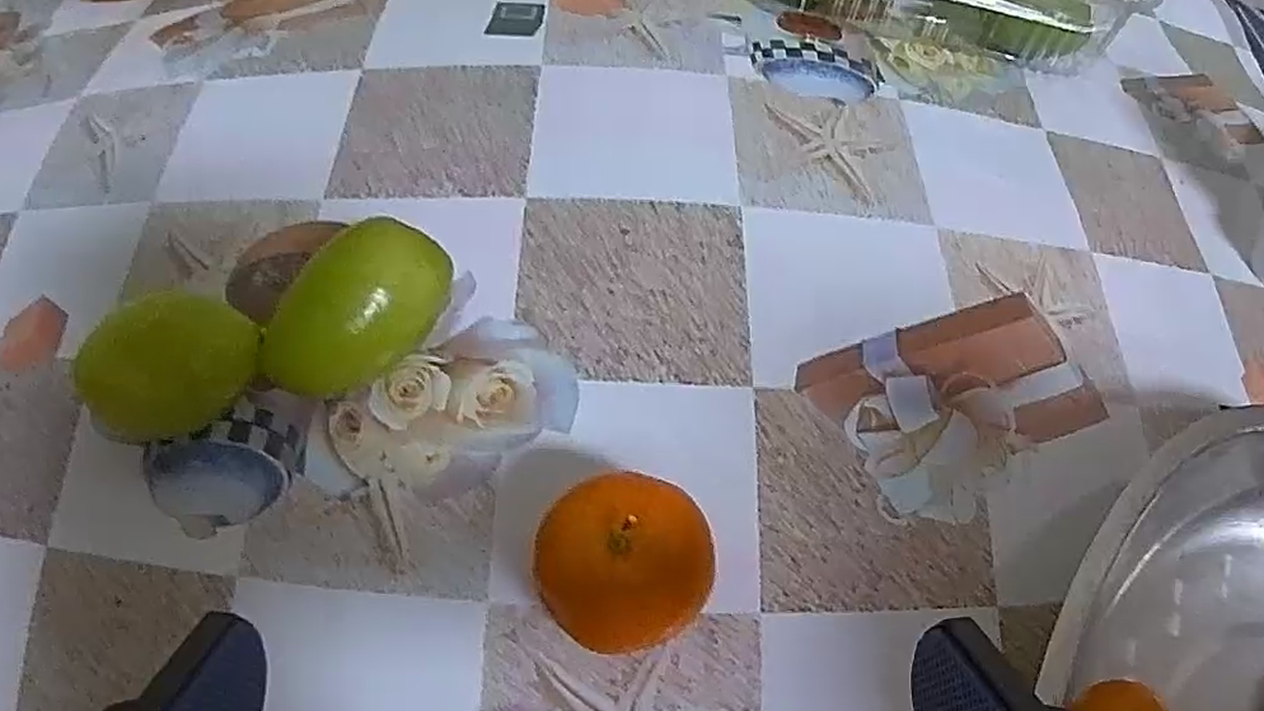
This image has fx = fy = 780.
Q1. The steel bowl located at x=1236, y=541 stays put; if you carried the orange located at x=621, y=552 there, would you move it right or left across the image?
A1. Right

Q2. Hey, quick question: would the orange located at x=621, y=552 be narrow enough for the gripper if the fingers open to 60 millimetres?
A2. Yes

